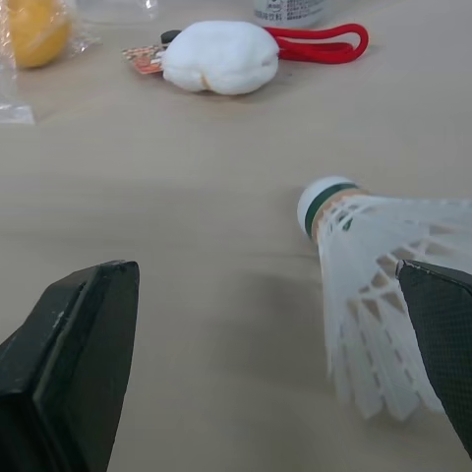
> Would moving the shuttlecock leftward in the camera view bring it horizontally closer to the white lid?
no
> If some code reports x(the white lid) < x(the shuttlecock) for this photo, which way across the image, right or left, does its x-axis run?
left
